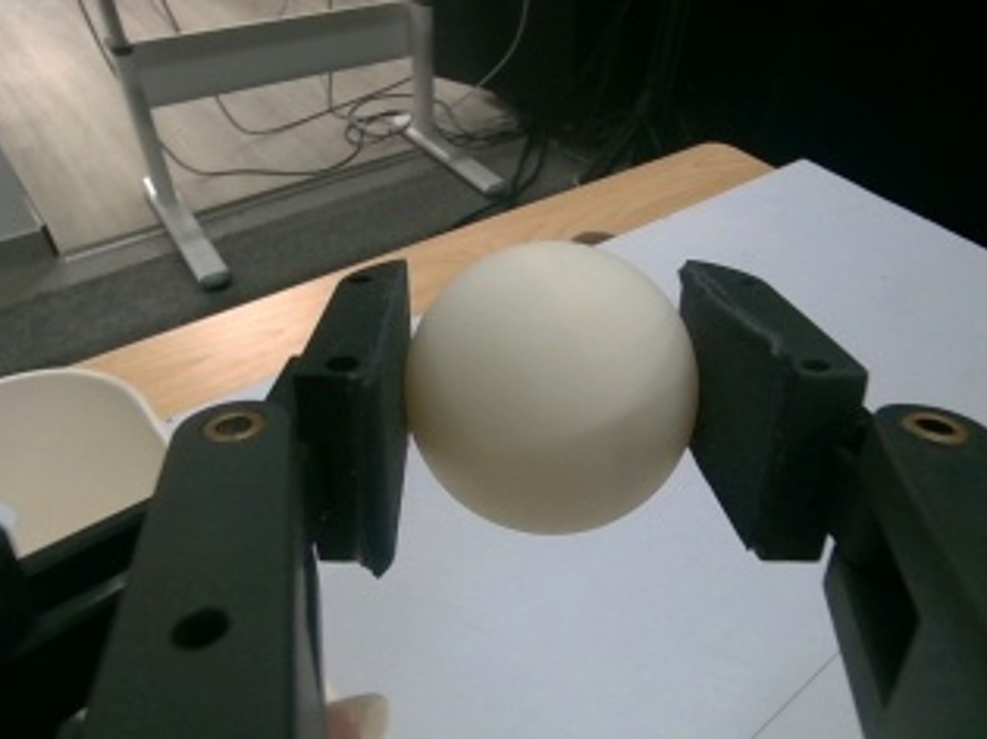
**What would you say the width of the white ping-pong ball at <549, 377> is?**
Approximately 4.5 centimetres.

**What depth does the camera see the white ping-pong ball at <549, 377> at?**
Depth: 9.7 centimetres.

